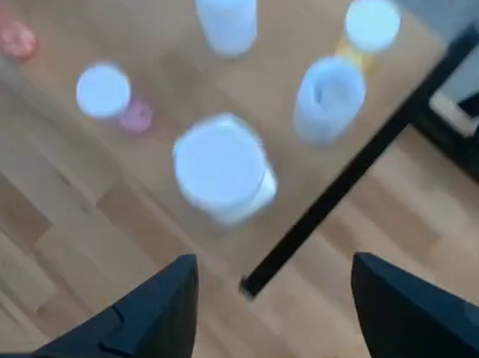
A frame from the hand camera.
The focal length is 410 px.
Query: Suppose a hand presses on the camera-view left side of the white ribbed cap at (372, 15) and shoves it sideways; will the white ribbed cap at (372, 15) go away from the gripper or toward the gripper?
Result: away from the gripper
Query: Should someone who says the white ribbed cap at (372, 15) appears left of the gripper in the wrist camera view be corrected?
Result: yes
